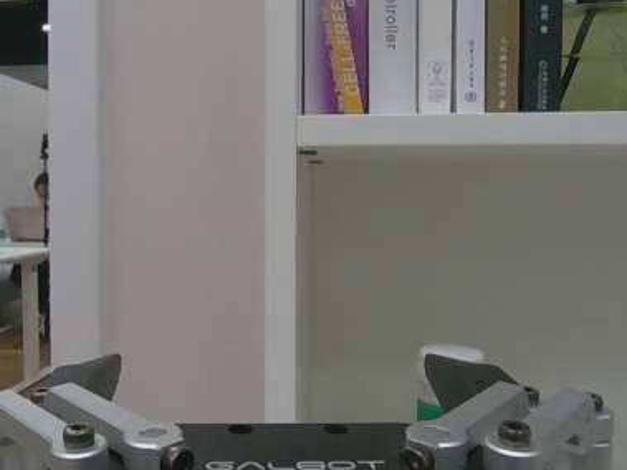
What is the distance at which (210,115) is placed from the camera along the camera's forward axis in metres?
0.62

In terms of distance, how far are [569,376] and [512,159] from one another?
0.22m

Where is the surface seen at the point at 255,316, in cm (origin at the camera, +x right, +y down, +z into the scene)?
(-5.8, 7.9, 63.2)

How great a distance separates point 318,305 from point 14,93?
5.82 meters

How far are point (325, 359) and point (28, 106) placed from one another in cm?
602.2

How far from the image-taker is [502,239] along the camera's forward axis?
1.995 feet

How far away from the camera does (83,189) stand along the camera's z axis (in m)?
0.61

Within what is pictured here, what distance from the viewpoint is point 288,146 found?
1.222 feet

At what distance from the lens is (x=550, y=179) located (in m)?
0.60

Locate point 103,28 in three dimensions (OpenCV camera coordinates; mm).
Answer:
(-206, -202, 616)

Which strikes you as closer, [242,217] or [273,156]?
[273,156]

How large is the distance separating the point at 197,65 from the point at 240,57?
43 millimetres

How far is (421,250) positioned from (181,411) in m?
0.28

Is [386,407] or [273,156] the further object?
[386,407]

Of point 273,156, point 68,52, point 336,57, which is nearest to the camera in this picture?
point 273,156

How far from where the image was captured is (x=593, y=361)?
61.5cm

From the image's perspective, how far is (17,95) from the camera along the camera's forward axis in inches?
222.49

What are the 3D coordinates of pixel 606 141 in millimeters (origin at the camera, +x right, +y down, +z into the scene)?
(156, -51, 371)

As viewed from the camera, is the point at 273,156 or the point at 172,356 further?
the point at 172,356

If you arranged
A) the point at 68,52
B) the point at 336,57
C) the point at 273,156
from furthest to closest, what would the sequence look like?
the point at 68,52 → the point at 336,57 → the point at 273,156

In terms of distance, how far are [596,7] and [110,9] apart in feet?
1.40

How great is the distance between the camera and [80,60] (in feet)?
1.99

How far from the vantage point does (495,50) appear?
41.7 centimetres
